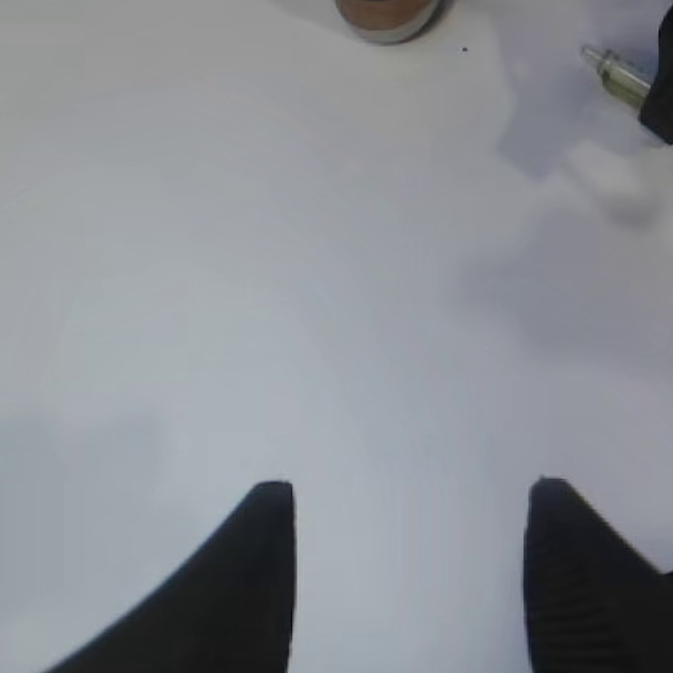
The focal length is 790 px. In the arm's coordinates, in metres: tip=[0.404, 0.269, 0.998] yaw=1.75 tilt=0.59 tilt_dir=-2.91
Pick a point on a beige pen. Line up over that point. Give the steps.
Beige pen: pixel (620, 77)
Spot straight below the gripper: (418, 519)
Error right in the picture ≈ 0.094 m
Error up in the picture ≈ 0.201 m
Picture right, in the arm's axes = (cos(yaw), sin(yaw)) = (cos(1.75), sin(1.75)) = (-0.178, 0.984)
Picture up, in the arm's axes = (-sin(yaw), cos(yaw)) = (-0.984, -0.178)
Move = error right × picture right + error up × picture up = 0.094 × (-0.178, 0.984) + 0.201 × (-0.984, -0.178) = (-0.215, 0.057) m
New position = tip + move = (0.404, 0.269) + (-0.215, 0.057) = (0.189, 0.326) m
Distance to move = √((-0.215)² + 0.057²) = 0.222 m
Already lined up (within 0.02 m)? 0.222 ≥ 0.02, so no
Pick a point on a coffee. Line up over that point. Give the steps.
Coffee: pixel (387, 5)
Spot straight below the gripper: (418, 519)
Error right in the picture ≈ -0.013 m
Error up in the picture ≈ 0.221 m
Picture right, in the arm's axes = (cos(yaw), sin(yaw)) = (cos(1.75), sin(1.75)) = (-0.178, 0.984)
Picture up, in the arm's axes = (-sin(yaw), cos(yaw)) = (-0.984, -0.178)
Move = error right × picture right + error up × picture up = -0.013 × (-0.178, 0.984) + 0.221 × (-0.984, -0.178) = (-0.215, -0.052) m
New position = tip + move = (0.404, 0.269) + (-0.215, -0.052) = (0.189, 0.217) m
Distance to move = √((-0.215)² + (-0.052)²) = 0.221 m
Already lined up (within 0.02 m)? 0.221 ≥ 0.02, so no
